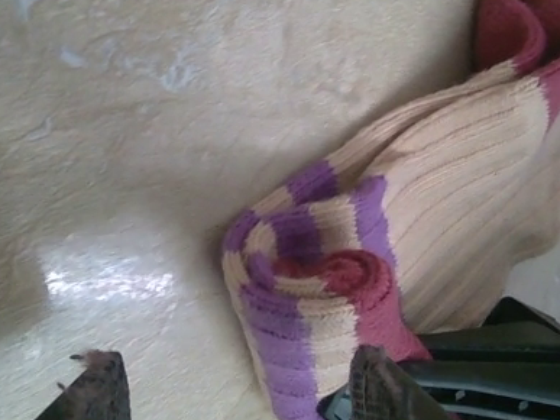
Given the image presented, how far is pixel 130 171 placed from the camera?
107mm

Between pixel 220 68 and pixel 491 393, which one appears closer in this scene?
pixel 220 68

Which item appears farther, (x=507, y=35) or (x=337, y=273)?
(x=507, y=35)

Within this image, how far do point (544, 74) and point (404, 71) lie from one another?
0.039 meters

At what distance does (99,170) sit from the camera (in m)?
0.102

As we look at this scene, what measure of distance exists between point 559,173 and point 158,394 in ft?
0.584

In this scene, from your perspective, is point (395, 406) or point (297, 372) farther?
point (297, 372)

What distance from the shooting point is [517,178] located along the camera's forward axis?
196mm

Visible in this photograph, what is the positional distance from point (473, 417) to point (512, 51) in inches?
3.95

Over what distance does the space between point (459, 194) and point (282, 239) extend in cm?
6.8

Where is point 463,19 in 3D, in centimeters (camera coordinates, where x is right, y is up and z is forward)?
(5.1, 5.3, 15.9)

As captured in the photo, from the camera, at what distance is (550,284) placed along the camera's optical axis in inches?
10.28

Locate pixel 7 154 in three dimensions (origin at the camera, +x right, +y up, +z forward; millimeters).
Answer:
(-46, 9, 90)

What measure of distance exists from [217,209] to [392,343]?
0.172 feet

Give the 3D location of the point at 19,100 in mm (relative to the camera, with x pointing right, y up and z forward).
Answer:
(-43, 18, 89)

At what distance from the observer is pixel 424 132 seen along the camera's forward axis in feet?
0.486

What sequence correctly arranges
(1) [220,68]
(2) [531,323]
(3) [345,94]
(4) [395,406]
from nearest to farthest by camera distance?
1. (4) [395,406]
2. (1) [220,68]
3. (3) [345,94]
4. (2) [531,323]

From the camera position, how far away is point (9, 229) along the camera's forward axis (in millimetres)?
95

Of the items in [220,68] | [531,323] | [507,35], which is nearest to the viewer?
[220,68]

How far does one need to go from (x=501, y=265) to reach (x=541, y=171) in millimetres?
38

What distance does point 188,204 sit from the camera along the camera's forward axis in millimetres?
118

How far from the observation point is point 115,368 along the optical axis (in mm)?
85

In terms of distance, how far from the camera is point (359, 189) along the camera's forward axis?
5.40 inches
